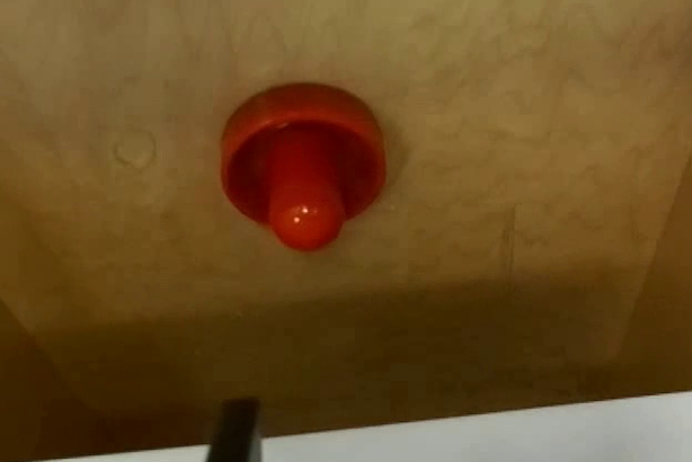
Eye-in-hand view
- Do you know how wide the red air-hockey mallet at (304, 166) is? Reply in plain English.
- Just about 7.5 cm.
